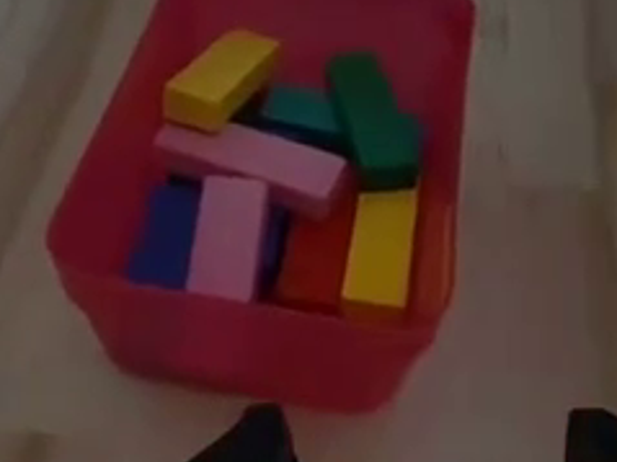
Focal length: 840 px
Prompt: If the yellow block at (215, 83) tows the orange block at (318, 236) behind it, which way is the pair heading in the image, right or left?
Response: left

Prompt: Sliding the yellow block at (215, 83) away from the orange block at (318, 236)? Push it left or right, as the camera sees it?
Response: left

